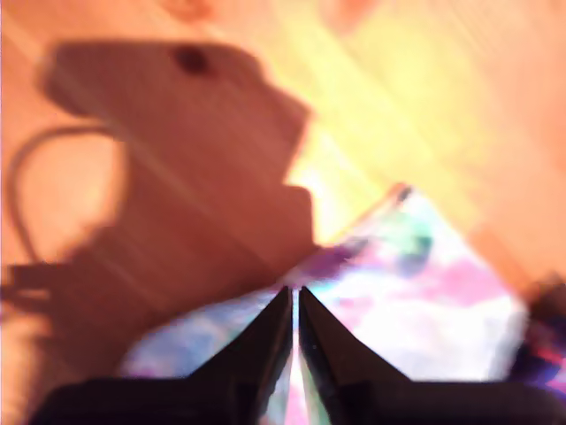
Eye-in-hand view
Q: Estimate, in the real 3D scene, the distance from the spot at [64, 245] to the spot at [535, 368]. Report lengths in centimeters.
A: Somewhere around 22.5 centimeters.
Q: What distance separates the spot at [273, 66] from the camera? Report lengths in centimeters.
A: I'd say 17.7 centimeters.
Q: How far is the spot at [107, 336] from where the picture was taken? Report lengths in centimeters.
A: Approximately 18.1 centimeters.
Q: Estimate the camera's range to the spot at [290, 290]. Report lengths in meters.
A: 0.127 meters from the camera.
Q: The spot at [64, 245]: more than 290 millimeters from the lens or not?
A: no
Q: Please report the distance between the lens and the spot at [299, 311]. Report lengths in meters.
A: Close to 0.115 meters.
